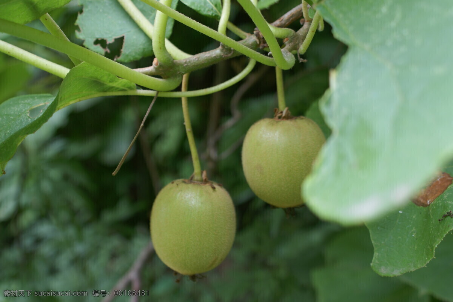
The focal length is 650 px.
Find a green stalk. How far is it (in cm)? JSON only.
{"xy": [176, 93], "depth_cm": 30.5}
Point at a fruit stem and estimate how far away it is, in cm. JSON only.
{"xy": [190, 133], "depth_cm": 34.4}
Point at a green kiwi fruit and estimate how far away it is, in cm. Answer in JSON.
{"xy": [192, 225], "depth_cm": 31.6}
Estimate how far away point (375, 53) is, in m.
0.21
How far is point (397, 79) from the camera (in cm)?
20.4
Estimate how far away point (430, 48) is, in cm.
20.7
